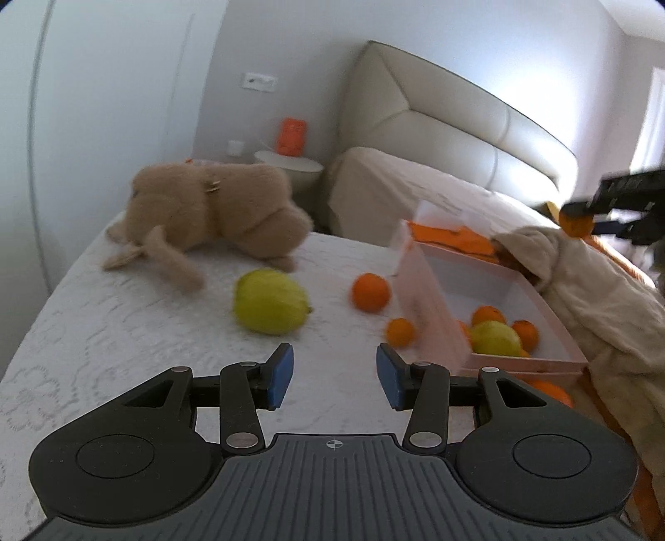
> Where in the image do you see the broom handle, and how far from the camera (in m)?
can't see any broom handle
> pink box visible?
yes
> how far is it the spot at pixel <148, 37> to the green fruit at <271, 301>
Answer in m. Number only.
0.839
